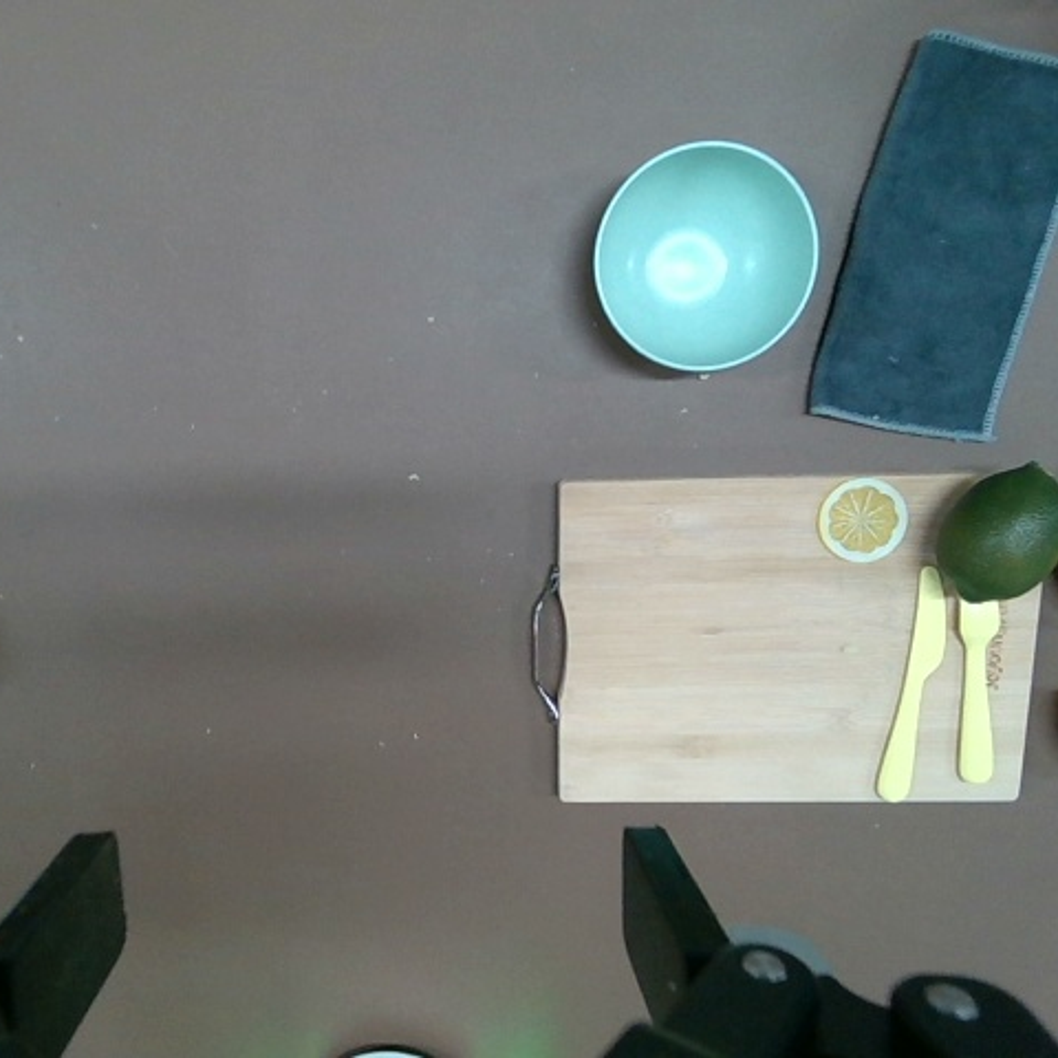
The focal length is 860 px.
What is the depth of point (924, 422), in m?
0.57
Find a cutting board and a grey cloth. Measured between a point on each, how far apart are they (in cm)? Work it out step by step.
Cutting board: pixel (737, 655), depth ≈ 60.1 cm
Grey cloth: pixel (990, 122), depth ≈ 53.2 cm
Gap in the image plane ≈ 37.1 cm
Depth gap = 60.1 - 53.2 = 6.9 cm
Total distance = √(gap in the image plane² + depth gap²) = √(37.1² + 6.9²) = 37.7 cm
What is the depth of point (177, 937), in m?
0.67
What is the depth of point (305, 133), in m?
0.56
